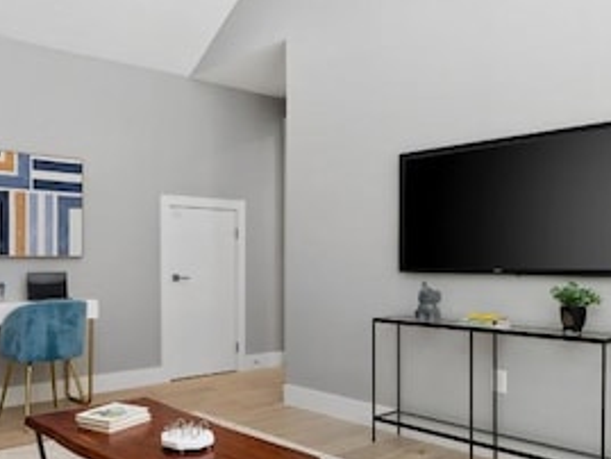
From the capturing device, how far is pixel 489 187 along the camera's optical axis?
11.8 feet

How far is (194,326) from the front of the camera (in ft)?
18.6

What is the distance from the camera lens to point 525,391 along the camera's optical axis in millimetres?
3459

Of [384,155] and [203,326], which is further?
[203,326]

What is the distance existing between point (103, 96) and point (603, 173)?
364cm

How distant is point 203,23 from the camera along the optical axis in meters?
5.22

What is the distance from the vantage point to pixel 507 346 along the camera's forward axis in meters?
3.54

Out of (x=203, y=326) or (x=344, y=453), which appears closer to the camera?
(x=344, y=453)

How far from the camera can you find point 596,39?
3278 millimetres

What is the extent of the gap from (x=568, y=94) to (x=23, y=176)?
11.7 ft

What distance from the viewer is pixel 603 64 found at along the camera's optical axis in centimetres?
325

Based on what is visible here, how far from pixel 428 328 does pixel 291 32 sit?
91.3 inches

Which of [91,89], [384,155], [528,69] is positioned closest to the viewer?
[528,69]

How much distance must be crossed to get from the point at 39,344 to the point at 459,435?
2.64 meters

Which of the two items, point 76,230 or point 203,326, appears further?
point 203,326

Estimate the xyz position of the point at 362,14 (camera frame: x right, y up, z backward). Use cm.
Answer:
(34, 136, -426)

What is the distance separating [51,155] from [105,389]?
189 centimetres

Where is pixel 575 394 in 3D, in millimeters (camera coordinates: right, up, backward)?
(1299, -813, -3290)

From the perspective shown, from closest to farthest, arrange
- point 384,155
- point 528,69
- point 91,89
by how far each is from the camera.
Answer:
1. point 528,69
2. point 384,155
3. point 91,89

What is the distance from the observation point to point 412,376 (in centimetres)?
395

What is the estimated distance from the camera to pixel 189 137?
5.68m

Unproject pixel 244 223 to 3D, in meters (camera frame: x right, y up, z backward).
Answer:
(-0.61, 0.04, -6.09)

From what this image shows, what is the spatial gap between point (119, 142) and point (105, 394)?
6.67ft
